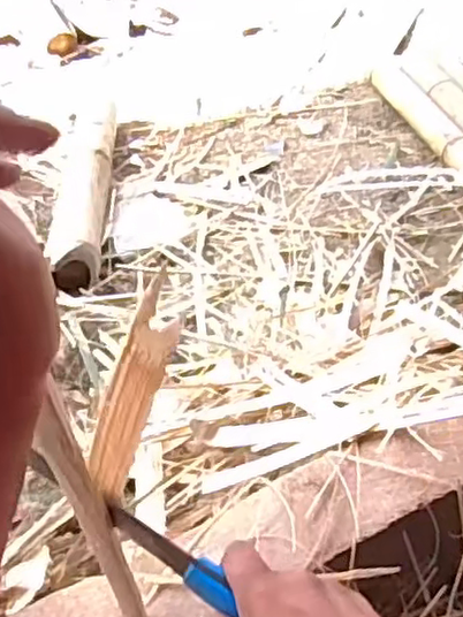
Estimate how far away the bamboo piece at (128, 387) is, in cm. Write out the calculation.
Endpoints: (166, 273), (93, 480)
Physical span ≈ 13.3 cm
Apparent span = √((166 - 93)² + (480 - 273)²) = 219 px
Focal length ≈ 730 px
Distance from the camera = focal length × physical span / apparent span = 730 × 13.3 / 219 = 44.3 cm
